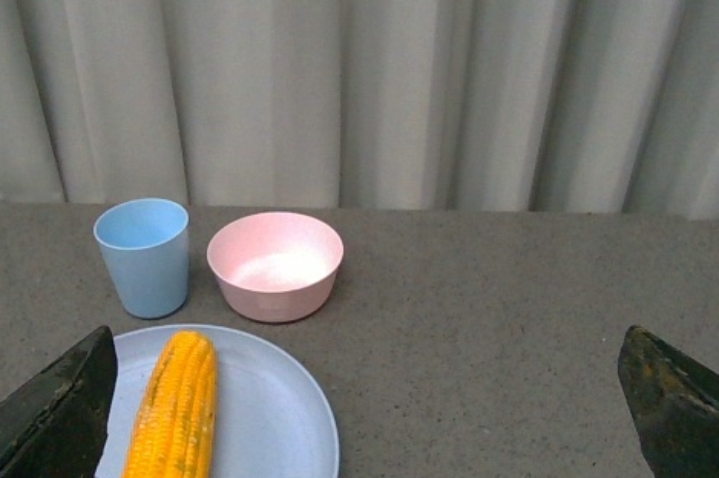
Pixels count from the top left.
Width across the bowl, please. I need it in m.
0.112
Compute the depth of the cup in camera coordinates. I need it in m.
0.538
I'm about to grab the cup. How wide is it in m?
0.067
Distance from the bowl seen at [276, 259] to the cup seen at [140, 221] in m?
0.134
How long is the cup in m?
0.102
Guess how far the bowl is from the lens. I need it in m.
0.588
